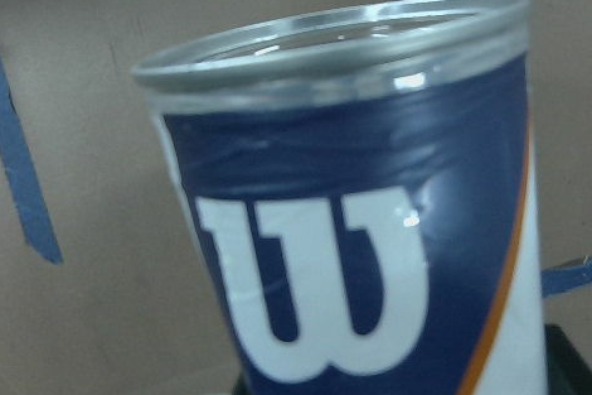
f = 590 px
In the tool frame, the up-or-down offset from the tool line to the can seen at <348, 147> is 6 centimetres up.
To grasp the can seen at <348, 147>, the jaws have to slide left.
